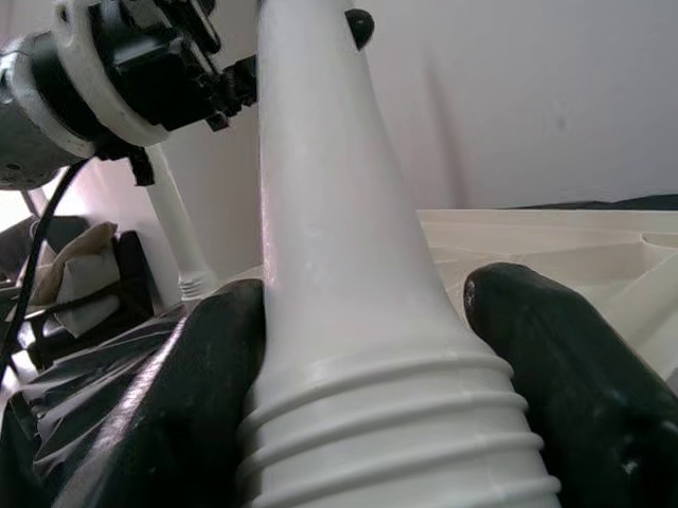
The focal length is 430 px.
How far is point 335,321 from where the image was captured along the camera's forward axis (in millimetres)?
69

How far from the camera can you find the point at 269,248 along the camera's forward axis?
0.086 m

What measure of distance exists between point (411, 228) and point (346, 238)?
1.4 cm

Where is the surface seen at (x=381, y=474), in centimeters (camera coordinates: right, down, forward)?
(0.5, 2.8, 5.4)

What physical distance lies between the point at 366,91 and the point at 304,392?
0.246ft

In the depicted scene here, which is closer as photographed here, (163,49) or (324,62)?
(324,62)

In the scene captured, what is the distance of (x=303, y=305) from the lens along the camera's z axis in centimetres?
7.3

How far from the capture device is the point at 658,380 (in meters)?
0.058

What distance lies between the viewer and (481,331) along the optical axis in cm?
8.5

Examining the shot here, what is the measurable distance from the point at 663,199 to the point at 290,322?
56.8 cm

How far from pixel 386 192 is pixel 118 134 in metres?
0.144

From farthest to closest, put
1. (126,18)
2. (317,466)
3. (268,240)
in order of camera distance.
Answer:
(126,18)
(268,240)
(317,466)

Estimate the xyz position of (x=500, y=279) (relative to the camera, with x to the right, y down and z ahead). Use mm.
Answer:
(31, 6, 83)

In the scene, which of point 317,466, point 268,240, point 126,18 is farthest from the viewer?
point 126,18

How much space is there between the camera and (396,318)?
0.068 meters

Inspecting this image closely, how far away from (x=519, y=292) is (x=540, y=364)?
0.015 meters

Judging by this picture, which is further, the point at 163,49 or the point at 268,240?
the point at 163,49

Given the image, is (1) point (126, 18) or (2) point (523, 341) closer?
(2) point (523, 341)

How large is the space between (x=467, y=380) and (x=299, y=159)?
0.055m

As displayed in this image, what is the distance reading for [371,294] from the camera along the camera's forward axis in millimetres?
71

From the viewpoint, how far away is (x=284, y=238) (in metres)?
0.082

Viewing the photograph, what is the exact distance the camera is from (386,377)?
60 mm

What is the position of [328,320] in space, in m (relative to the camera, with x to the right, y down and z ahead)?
(-0.002, 0.011, 0.069)
